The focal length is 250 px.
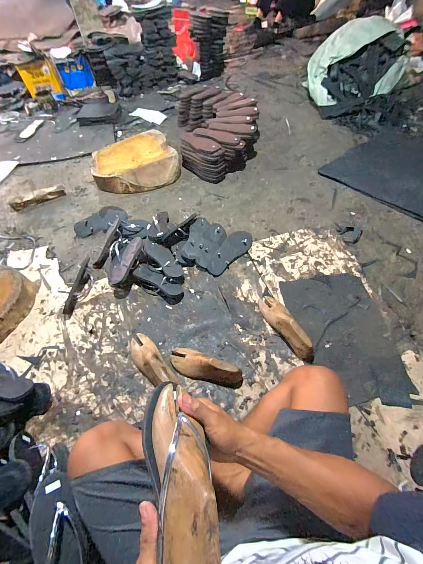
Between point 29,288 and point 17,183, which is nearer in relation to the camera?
point 29,288

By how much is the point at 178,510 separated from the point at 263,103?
2080mm

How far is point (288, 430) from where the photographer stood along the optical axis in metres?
0.517

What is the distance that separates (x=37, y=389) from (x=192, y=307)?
20.85 inches

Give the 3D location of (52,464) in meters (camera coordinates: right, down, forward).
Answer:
(-0.371, 0.426, 0.580)

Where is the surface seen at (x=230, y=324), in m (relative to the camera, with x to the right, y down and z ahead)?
(0.068, 0.149, 0.870)

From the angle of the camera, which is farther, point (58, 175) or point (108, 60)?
point (108, 60)

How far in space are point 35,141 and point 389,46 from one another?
7.144 ft

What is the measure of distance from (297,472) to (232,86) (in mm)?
2356

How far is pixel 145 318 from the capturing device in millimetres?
902

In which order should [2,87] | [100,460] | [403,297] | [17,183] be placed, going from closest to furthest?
[100,460]
[403,297]
[17,183]
[2,87]

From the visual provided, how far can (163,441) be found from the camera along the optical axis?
323 millimetres

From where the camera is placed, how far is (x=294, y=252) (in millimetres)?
1019

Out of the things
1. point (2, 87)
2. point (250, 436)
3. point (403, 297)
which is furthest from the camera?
point (2, 87)

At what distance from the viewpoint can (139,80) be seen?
1.777m

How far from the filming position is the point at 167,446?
0.316 metres

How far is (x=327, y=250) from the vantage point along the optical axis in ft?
3.281

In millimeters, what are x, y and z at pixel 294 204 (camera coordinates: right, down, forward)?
(397, -373, 1187)

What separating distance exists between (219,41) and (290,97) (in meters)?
0.683

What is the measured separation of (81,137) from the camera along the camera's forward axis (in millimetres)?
1591

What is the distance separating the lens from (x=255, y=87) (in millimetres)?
1828

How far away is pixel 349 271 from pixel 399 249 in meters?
0.241

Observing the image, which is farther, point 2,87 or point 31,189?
point 2,87
